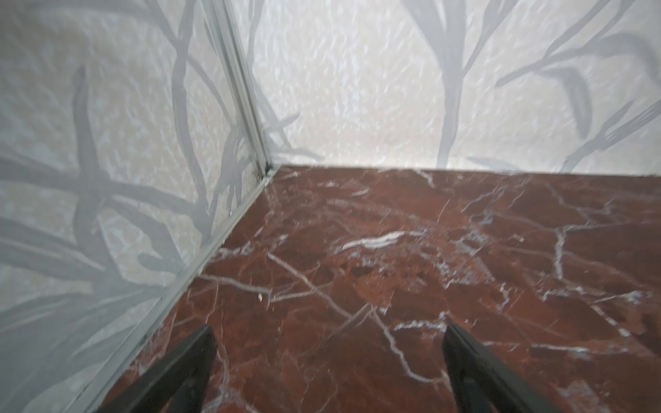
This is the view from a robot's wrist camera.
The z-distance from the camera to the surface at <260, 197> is 420mm.
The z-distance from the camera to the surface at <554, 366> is 189mm.
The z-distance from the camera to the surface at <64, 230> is 238mm.
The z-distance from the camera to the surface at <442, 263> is 276mm.
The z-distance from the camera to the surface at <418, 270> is 271mm.
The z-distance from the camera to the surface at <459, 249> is 288mm.
